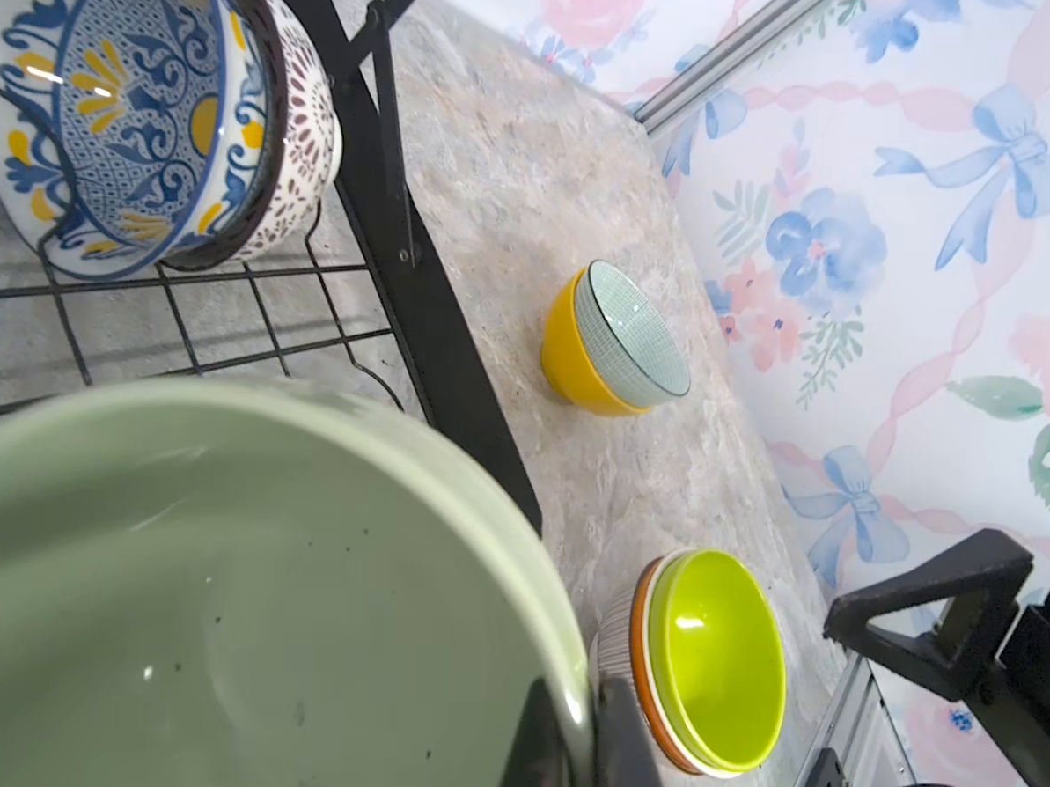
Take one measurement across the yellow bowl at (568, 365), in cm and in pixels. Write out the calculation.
Physical span ≈ 8.4 cm
Opposite edges: (555, 300), (607, 416)
Span in the image = √((607 − 555)² + (416 − 300)²) = 127 px
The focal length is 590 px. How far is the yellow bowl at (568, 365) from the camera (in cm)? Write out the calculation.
Distance = focal length × physical span ÷ span in the image = 590 × 8.4 ÷ 127 = 39.0 cm
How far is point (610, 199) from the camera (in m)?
0.628
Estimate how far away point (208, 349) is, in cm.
25.8
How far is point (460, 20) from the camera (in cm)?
52.0
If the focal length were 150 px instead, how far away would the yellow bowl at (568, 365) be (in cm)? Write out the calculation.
Distance = focal length × physical span ÷ span in the image = 150 × 8.4 ÷ 127 = 9.9 cm
